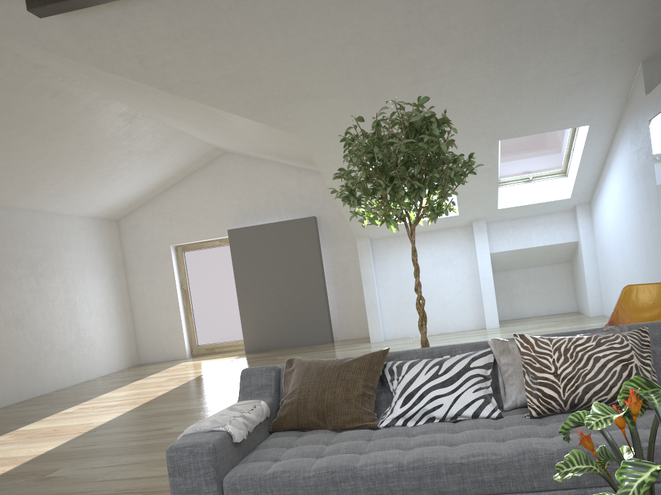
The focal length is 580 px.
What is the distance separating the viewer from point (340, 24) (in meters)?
5.35

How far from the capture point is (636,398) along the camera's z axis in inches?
44.5

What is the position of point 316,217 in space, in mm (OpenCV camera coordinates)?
(-244, -515, 10453)

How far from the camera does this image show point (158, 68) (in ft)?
19.0

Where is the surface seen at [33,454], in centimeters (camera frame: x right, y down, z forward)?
(-243, 171, 487)

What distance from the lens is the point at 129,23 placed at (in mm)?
5300

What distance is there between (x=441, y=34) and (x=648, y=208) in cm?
290

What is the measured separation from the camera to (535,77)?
6043 millimetres

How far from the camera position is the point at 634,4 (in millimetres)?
5208

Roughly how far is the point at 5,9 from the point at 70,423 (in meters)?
3.85

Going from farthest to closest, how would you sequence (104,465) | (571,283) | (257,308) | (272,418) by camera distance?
1. (257,308)
2. (571,283)
3. (104,465)
4. (272,418)

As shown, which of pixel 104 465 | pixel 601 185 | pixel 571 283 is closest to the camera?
pixel 104 465

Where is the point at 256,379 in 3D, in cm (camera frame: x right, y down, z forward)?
(-38, 68, 297)

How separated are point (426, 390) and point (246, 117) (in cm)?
469

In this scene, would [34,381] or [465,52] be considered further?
[34,381]

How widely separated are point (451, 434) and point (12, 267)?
8.16 meters

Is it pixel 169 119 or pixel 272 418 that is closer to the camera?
pixel 272 418

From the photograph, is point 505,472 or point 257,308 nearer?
point 505,472

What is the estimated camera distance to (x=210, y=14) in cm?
522

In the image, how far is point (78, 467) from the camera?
4.22m

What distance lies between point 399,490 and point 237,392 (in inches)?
183

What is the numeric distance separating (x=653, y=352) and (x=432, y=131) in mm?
1475

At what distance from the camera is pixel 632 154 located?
6458 millimetres
